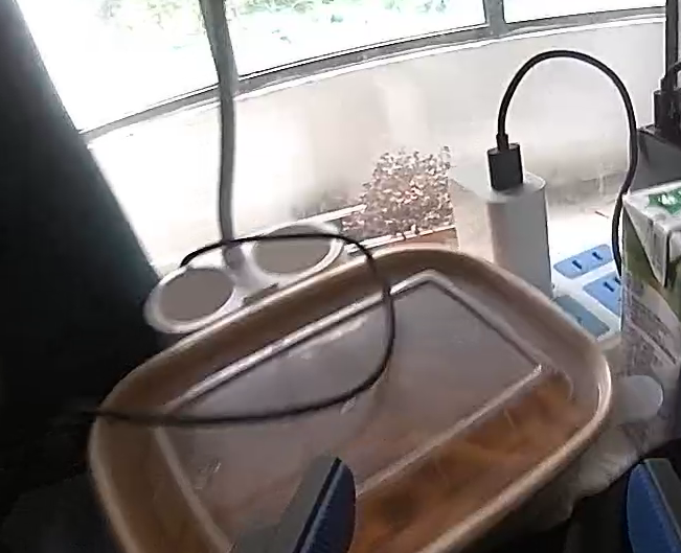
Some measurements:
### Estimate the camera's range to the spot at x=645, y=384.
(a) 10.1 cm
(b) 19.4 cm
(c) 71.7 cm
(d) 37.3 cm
(b) 19.4 cm

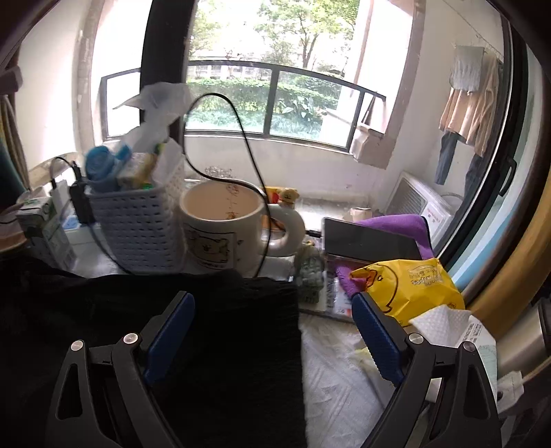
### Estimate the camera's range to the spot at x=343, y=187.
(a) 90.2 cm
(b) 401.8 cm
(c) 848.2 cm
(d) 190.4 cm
(d) 190.4 cm

